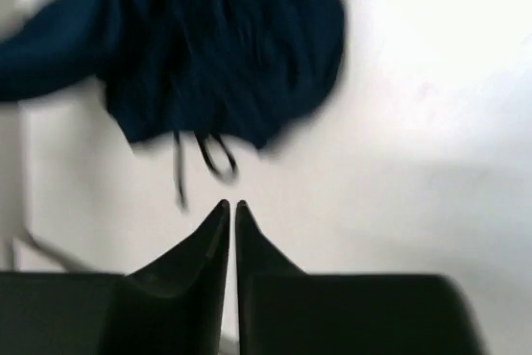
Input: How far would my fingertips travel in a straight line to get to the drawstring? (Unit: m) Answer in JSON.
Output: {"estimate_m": 0.258}
